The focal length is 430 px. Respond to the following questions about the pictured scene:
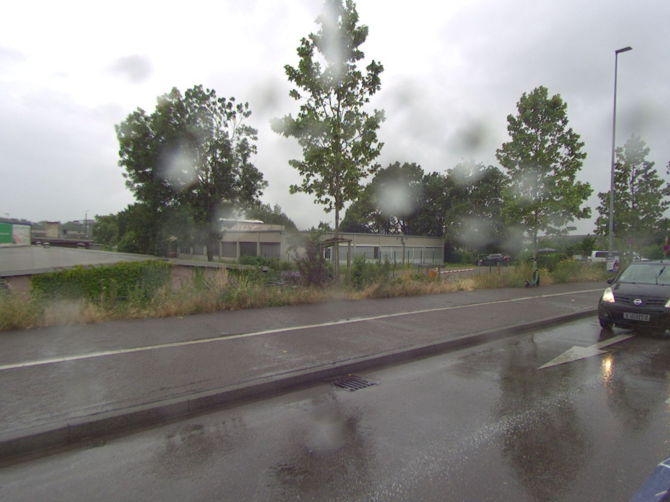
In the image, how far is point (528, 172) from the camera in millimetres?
20046

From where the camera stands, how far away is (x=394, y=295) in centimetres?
1231

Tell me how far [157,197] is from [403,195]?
160 ft

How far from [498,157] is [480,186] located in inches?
1769

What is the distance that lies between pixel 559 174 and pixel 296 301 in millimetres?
14568

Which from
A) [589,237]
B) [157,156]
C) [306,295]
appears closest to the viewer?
[306,295]

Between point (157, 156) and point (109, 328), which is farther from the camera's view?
point (157, 156)

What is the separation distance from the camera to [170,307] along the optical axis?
27.0 ft

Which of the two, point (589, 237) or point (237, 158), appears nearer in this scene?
point (237, 158)

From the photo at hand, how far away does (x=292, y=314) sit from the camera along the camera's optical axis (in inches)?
341

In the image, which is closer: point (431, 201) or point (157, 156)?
point (157, 156)

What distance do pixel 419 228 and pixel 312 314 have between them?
68.2 metres

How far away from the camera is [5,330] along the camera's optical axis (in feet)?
20.7

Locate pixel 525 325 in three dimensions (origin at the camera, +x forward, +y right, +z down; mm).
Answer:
(8814, 3832, 1436)

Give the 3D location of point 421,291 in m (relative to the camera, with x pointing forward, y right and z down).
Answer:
(13.25, 2.62, 1.19)

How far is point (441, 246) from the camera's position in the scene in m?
66.5

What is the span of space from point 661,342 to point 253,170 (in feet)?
109

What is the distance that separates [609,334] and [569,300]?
15.9ft

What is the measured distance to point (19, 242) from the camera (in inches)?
1824

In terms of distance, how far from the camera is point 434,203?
73.2 m

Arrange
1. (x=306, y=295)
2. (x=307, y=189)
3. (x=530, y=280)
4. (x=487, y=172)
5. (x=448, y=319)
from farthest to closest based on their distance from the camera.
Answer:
(x=487, y=172) > (x=530, y=280) > (x=307, y=189) > (x=306, y=295) > (x=448, y=319)

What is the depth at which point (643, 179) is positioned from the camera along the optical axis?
1090 inches

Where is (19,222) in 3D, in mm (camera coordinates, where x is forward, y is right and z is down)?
(46269, -34233, -2959)
